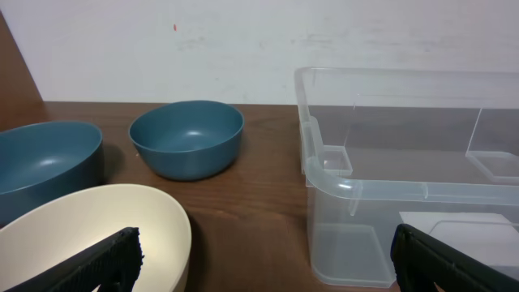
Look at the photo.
The side of the gripper that the container at (409, 133) is on is the right.
Horizontally, the blue bowl at (186, 134) is offset from the gripper to the left.
Along the gripper's pointing direction, the container at (409, 133) lies ahead of the fingertips by 31.7 cm.
